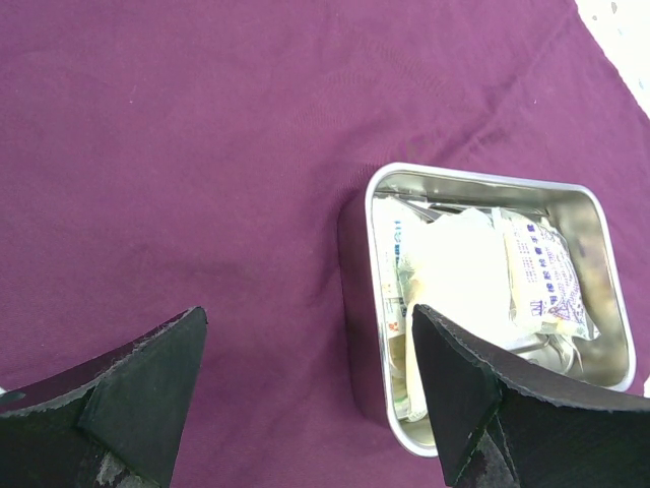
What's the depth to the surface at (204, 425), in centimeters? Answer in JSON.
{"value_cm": 19.3}
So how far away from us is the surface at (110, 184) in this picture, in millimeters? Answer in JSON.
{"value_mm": 193}
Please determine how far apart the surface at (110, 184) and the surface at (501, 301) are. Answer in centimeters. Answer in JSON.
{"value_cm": 23.9}
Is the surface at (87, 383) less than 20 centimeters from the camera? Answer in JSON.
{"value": true}
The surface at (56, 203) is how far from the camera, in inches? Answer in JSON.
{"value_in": 7.1}
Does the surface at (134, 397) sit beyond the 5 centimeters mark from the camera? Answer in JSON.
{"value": true}
